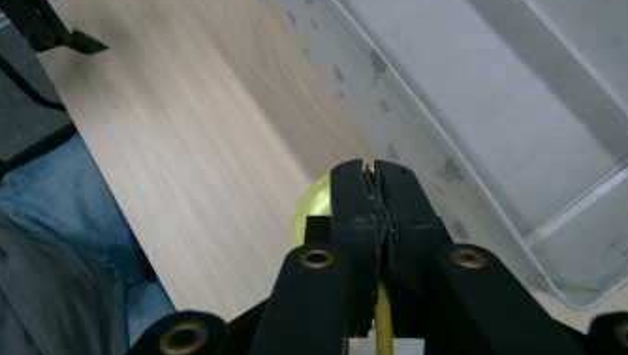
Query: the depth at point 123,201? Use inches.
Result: 19.3 inches
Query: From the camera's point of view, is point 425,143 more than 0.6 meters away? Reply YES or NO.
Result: NO
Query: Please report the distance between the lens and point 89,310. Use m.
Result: 0.460 meters
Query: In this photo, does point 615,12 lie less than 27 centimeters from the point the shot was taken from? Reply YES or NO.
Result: NO
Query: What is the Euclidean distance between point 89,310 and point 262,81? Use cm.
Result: 32.5 centimeters
